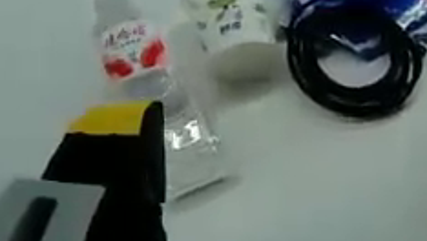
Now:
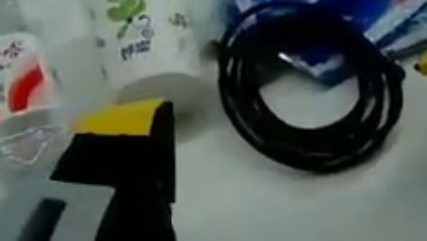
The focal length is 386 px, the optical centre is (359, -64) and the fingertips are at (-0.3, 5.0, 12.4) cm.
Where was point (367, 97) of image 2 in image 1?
[396, 66]
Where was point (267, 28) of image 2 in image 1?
[321, 16]
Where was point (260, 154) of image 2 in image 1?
[319, 105]
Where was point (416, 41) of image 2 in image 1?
out of view
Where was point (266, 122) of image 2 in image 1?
[323, 83]
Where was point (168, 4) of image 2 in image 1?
out of view
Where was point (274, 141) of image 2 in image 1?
[330, 96]
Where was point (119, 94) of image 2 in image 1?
[216, 60]
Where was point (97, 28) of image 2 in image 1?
[199, 15]
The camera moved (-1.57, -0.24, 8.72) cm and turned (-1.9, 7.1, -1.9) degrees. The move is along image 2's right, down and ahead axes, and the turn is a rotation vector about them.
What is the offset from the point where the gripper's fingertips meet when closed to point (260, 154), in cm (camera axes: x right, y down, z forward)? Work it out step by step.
Match in image 1: (319, 105)
Lens distortion: too large to triangulate
Estimated depth ≈ 18.8 cm
Right of the camera ≈ -5.6 cm
Down from the camera ≈ 12.3 cm
From the fingertips = (right, down, depth) − fingertips = (-5.6, 12.3, 18.8) − (-0.3, 5.0, 12.4) = (-5.3, 7.3, 6.4) cm
Between the fingers? no
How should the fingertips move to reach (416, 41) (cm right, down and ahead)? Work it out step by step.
Match in image 1: out of view, so can't triangulate
Estimated depth ≈ 29.7 cm
Right of the camera ≈ 4.6 cm
Down from the camera ≈ 8.4 cm
From the fingertips = (right, down, depth) − fingertips = (4.6, 8.4, 29.7) − (-0.3, 5.0, 12.4) = (4.9, 3.4, 17.3) cm
Between the fingers? no
